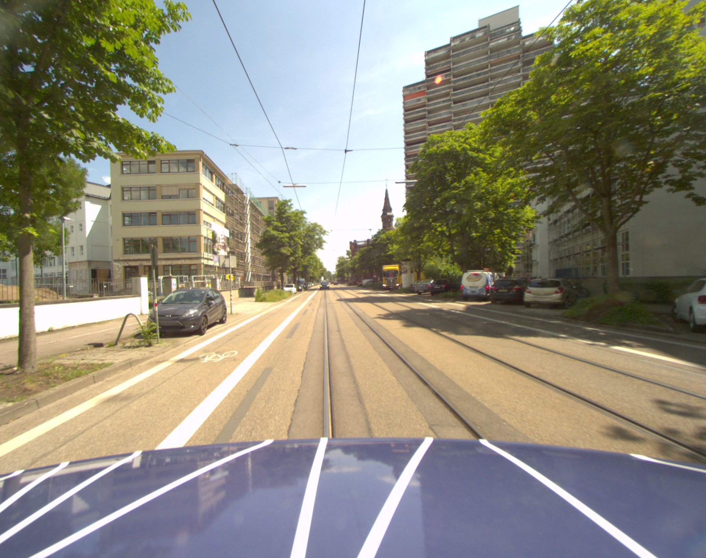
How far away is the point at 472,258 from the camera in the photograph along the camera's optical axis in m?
30.7

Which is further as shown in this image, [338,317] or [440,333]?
[338,317]

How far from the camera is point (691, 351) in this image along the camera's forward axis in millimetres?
7592

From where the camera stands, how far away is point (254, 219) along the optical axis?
256 feet

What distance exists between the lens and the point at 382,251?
6073 centimetres

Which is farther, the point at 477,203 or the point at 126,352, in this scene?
the point at 477,203

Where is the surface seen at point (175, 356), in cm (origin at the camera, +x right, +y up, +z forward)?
(-439, -190, 717)

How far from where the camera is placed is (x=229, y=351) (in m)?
7.56

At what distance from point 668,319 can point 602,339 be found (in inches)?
265

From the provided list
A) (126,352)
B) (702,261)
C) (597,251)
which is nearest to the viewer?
(126,352)

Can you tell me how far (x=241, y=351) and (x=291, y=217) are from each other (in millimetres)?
30144

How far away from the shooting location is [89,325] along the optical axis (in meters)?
10.7

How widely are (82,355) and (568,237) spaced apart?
123ft

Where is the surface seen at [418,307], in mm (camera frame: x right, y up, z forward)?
(3652, -1673, 18472)

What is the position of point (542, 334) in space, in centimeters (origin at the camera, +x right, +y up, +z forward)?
(546, -165, 970)

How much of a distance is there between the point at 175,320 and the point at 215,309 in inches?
73.2

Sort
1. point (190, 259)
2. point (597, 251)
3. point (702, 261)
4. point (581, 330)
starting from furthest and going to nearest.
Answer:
point (190, 259), point (597, 251), point (702, 261), point (581, 330)

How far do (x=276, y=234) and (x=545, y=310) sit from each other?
978 inches

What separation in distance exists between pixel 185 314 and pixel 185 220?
142ft

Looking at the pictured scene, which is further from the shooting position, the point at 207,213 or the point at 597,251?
the point at 207,213

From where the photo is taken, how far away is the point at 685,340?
28.7ft

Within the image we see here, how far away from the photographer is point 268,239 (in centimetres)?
3546

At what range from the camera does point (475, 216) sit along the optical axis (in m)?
26.2
